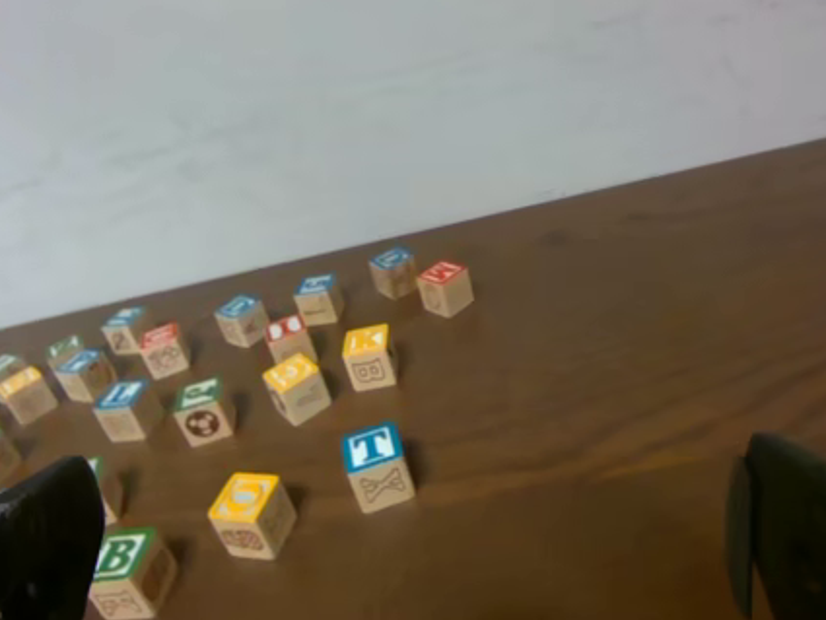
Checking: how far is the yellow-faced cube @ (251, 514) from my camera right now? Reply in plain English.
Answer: About 12.2 inches from the camera.
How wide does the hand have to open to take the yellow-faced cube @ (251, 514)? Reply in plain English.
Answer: Probably around 1.7 inches.
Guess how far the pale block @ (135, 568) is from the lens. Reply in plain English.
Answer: It's 11.8 inches away.
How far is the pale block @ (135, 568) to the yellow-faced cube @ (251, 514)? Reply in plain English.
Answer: About 2.3 inches apart.
